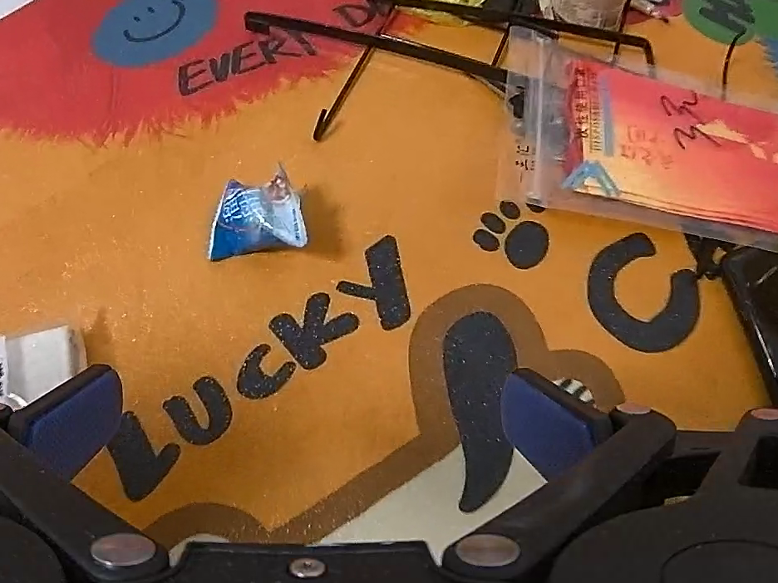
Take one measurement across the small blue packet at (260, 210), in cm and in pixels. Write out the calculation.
Actual span ≈ 4.5 cm
Endpoints: (214, 218), (300, 205)
Span in the image = √((300 - 214)² + (218 - 205)²) = 87 px
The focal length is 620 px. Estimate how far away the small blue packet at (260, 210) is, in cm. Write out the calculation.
Distance = focal length · actual span / span in the image = 620 · 4.5 / 87 = 32.1 cm
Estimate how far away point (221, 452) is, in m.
0.275
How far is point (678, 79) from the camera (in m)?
0.341
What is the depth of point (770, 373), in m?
0.251
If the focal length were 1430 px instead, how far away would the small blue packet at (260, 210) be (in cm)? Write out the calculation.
Distance = focal length · actual span / span in the image = 1430 · 4.5 / 87 = 74.0 cm
